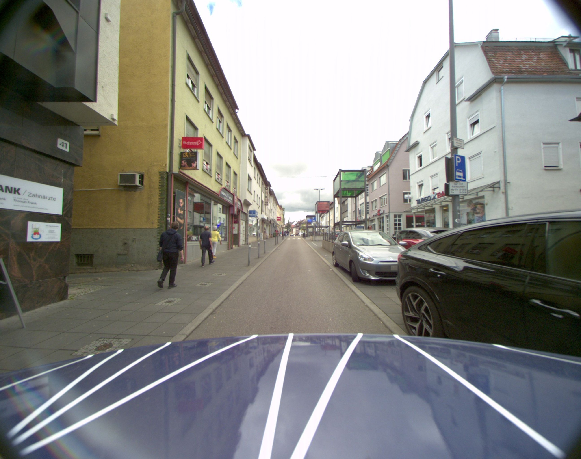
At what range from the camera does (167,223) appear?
24.1 ft

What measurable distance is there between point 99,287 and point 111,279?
138 centimetres

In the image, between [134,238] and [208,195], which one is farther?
[208,195]

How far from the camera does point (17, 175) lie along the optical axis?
3.46 metres

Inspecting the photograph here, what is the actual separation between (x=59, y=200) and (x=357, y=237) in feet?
24.0

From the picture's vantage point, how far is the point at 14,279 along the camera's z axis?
135 inches

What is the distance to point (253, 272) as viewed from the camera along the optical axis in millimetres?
8248

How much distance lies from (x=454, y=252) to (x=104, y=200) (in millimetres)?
9972

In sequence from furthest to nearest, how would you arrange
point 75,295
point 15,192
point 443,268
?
1. point 75,295
2. point 15,192
3. point 443,268

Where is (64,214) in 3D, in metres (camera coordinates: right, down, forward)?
(-4.67, -0.35, 4.20)

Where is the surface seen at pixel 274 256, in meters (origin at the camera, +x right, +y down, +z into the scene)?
(-1.09, 1.60, 13.05)

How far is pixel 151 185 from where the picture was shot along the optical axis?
7253 millimetres

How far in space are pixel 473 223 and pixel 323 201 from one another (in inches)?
673

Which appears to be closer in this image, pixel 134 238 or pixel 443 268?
pixel 443 268

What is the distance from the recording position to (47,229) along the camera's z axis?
390 centimetres

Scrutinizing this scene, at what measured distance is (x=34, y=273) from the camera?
12.1 feet

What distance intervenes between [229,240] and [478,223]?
56.1 ft

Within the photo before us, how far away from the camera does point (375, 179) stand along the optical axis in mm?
31308

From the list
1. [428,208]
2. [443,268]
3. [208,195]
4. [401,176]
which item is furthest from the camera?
[401,176]

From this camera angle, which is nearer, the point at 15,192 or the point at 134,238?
the point at 15,192

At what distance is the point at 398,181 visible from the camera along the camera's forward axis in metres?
26.4

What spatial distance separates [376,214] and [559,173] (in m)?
19.0

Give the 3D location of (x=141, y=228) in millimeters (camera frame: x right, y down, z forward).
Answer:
(-5334, -120, 7263)
